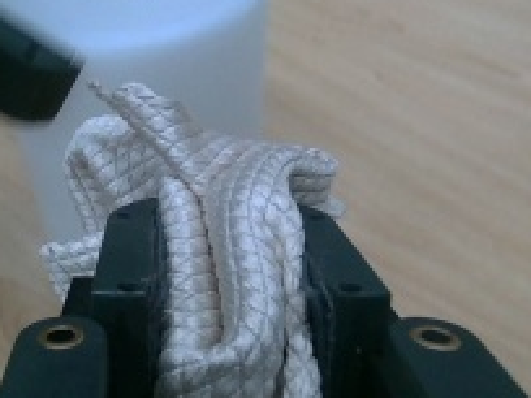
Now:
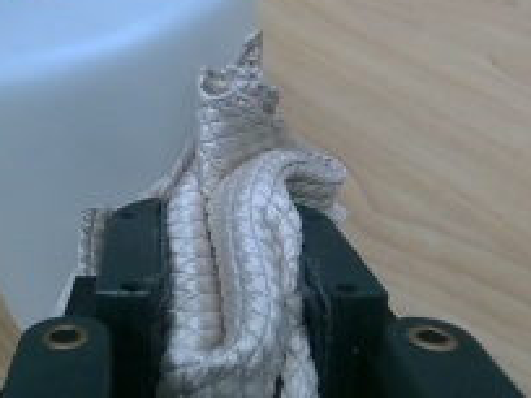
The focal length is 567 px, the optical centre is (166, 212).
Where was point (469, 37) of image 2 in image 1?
[362, 56]
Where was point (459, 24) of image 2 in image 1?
[356, 45]
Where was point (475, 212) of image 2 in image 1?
[348, 194]
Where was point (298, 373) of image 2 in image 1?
moved
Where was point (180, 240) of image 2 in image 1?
moved
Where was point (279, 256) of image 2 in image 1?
moved
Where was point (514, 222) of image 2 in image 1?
[377, 202]
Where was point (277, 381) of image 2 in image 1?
moved
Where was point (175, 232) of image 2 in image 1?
moved
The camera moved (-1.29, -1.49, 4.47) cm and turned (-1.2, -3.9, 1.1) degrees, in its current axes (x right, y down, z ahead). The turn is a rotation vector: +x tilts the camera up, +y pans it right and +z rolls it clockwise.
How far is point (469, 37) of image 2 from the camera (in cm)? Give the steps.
Same point in image 1: (362, 56)
Lens distortion: small
Corrected for the turn = (362, 56) rotated by (1.2, 3.9, -1.1) degrees = (404, 35)
Parallax in x = 404 - 469 = -65 px
Pixels from centre = 404 - 166 = 238 px
Depth = (focal length · move right - pixels from centre · move ahead) / parallax = (567 · (-1.29) - 238 · 4.47) / (-65) = (-731.43 - 1063.86) / (-65) = -1795.29 / (-65) = 27.6 cm
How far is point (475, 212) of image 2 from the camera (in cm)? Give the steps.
Same point in image 1: (348, 194)
Lens distortion: small
Corrected for the turn = (348, 194) rotated by (1.2, 3.9, -1.1) degrees = (391, 178)
Parallax in x = 391 - 475 = -84 px
Pixels from centre = 391 - 166 = 225 px
Depth = (focal length · move right - pixels from centre · move ahead) / parallax = (567 · (-1.29) - 225 · 4.47) / (-84) = (-731.43 - 1005.75) / (-84) = -1737.18 / (-84) = 20.7 cm
